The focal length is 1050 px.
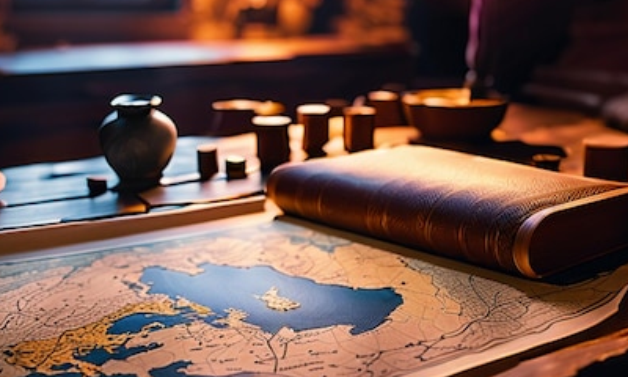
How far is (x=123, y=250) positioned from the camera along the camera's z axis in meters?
1.64

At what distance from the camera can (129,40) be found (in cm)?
534

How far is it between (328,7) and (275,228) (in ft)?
14.2

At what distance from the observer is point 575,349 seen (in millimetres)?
1179

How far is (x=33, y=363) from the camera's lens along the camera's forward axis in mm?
1176

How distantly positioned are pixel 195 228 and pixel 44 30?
3.52m

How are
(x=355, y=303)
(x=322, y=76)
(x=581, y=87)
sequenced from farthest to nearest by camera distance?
(x=322, y=76) → (x=581, y=87) → (x=355, y=303)

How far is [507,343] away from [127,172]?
98cm

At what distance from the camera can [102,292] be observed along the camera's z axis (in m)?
1.43

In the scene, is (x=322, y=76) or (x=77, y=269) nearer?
(x=77, y=269)

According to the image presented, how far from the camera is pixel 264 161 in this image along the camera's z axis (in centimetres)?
222

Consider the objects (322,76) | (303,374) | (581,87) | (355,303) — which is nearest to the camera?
(303,374)

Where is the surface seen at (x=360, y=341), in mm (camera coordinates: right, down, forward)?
(55, 183, 1259)

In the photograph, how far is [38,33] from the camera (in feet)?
16.4

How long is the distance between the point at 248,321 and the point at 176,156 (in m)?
1.14

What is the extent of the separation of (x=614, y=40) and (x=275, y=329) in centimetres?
335

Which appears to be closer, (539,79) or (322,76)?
(539,79)

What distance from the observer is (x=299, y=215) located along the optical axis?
73.1 inches

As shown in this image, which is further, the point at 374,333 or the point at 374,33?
the point at 374,33

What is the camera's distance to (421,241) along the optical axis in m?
1.62

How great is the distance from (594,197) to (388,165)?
365mm

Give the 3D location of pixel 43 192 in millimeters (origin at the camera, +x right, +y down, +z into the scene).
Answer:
(-529, 8, 2020)

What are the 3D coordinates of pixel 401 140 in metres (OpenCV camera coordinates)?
(0.21, -0.11, 2.53)
